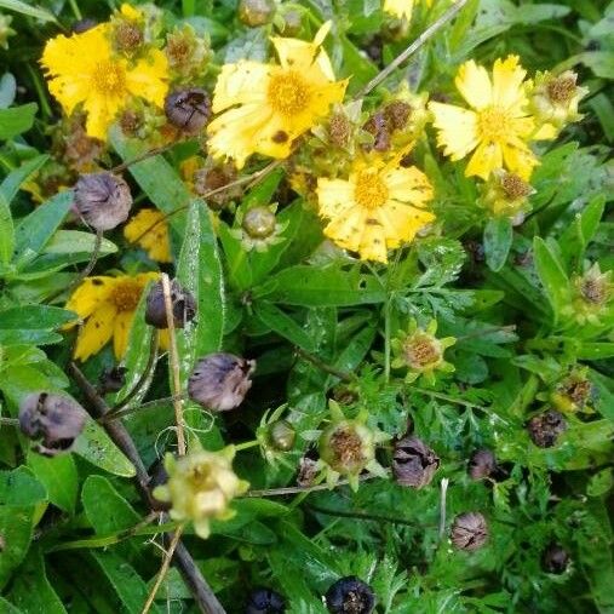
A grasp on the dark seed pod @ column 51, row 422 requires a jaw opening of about 1.7 cm.
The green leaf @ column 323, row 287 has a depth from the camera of 47.7 cm.
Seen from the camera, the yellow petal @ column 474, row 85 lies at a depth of 50.6 cm.
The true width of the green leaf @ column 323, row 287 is 1.2 cm.
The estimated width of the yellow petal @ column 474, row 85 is 1.1 cm.
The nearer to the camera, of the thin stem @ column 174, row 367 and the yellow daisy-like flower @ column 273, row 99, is the thin stem.
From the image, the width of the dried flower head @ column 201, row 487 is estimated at 2.2 cm.
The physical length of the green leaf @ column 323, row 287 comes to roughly 4.2 cm.
